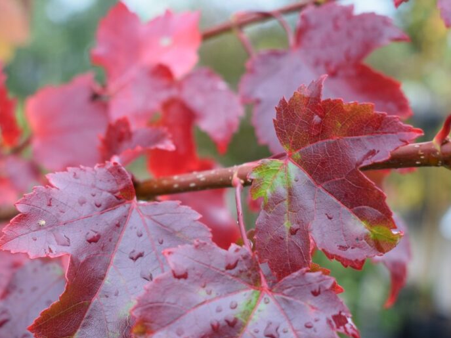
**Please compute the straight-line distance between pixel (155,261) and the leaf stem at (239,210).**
~35 millimetres

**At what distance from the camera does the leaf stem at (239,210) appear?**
~313 millimetres

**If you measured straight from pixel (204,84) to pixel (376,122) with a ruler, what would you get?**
~174 millimetres

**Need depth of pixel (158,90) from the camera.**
~457 millimetres

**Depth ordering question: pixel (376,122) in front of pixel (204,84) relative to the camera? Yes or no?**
Yes

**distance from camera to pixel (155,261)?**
~316 millimetres

